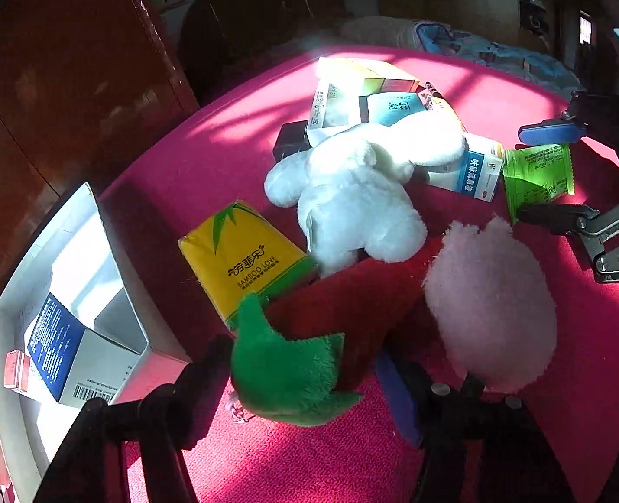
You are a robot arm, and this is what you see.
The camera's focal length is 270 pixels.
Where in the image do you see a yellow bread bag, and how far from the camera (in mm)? not in view
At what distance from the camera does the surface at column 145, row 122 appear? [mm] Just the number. 313
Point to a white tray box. column 88, row 215
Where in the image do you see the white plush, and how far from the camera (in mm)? column 358, row 189, 112 mm
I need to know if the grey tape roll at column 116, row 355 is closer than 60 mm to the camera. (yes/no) not found
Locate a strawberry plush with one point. column 305, row 320
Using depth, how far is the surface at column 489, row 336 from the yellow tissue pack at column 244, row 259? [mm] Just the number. 117
